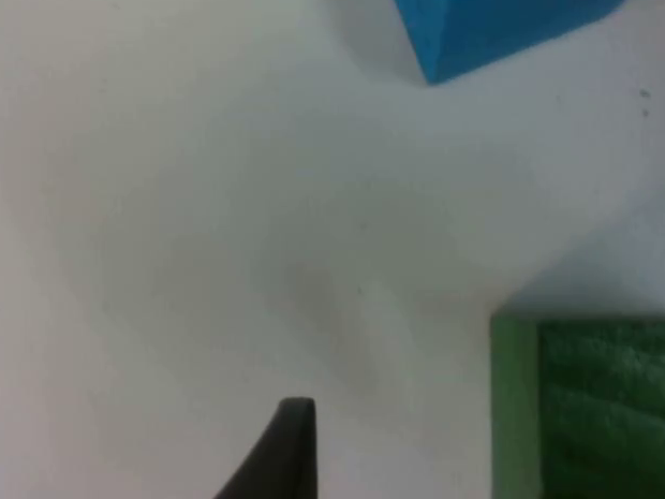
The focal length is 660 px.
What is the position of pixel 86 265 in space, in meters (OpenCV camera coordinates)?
(-0.067, 0.004, 0.180)

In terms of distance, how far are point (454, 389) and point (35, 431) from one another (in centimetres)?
11.2

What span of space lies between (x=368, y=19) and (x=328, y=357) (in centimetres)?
9.0

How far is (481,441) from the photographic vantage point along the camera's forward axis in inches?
6.56

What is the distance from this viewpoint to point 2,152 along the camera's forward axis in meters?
0.184

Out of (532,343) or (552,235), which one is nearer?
(532,343)

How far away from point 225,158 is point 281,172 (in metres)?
0.016

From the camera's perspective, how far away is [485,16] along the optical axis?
0.133 meters

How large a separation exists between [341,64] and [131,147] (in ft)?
0.200

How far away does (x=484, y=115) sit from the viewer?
17.2 cm

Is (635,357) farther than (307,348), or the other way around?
(307,348)

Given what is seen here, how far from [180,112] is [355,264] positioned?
0.207ft

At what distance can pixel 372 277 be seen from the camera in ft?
0.565

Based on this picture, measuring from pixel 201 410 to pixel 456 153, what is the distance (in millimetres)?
95

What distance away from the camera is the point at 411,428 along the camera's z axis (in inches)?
6.63

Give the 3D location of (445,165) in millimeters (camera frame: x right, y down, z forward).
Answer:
(30, -22, 172)

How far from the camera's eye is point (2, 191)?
183mm

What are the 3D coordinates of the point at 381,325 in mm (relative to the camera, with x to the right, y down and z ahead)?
(13, 20, 171)

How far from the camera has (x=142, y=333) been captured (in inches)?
6.97

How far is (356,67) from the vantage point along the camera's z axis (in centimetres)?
17.6
